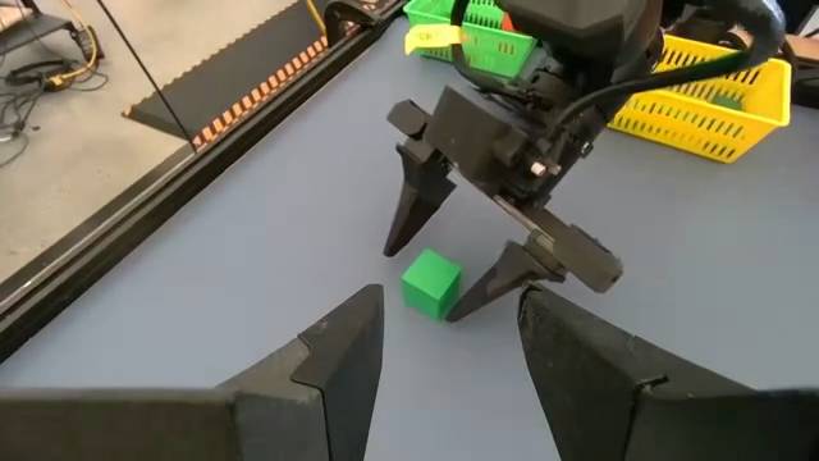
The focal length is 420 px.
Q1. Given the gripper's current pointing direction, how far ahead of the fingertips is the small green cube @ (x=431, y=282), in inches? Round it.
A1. roughly 6 inches

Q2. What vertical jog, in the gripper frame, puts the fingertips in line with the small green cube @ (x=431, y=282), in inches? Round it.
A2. down: 3 inches

